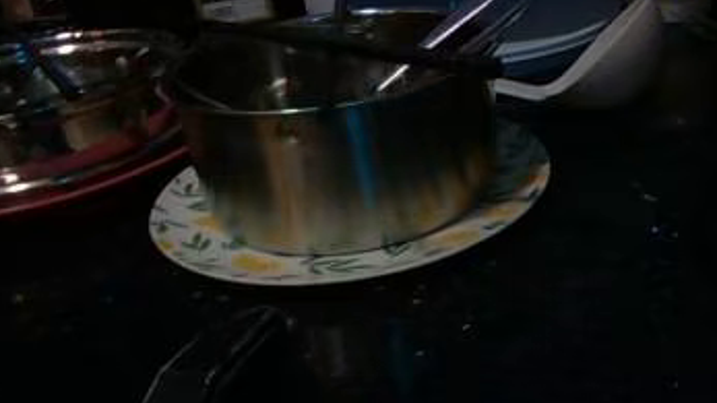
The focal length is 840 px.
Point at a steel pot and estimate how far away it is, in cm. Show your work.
Location: (317, 164)
Endpoints: (185, 131), (487, 179)
Size in pixels = sqrt((487 - 185)**2 + (179 - 131)**2) = 306 px
Physical size ~ 12.9 cm
Distance = focal length * physical size / size in pixels = 840 * 12.9 / 306 = 35.4 cm
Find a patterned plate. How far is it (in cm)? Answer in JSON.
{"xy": [186, 236], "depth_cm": 37.4}
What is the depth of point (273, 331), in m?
0.095
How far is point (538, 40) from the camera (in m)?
0.546
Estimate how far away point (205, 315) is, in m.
0.332
